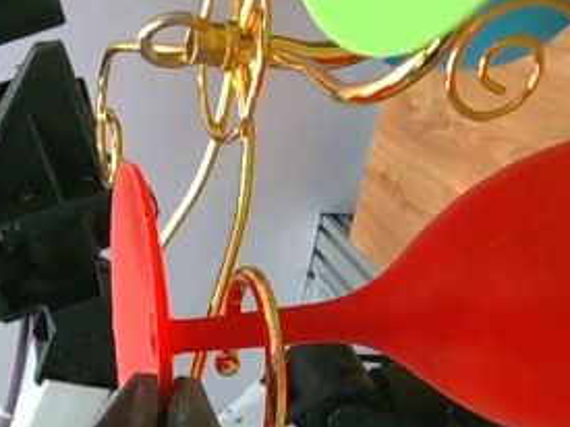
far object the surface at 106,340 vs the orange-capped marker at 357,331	not visible
